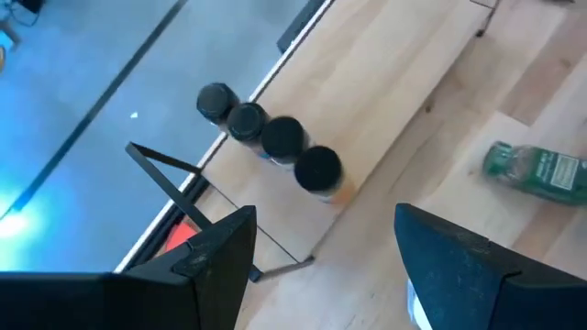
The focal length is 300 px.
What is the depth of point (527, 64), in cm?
38.3
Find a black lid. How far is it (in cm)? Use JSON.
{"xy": [318, 165], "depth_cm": 26.6}
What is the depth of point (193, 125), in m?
1.509
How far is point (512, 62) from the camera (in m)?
0.390
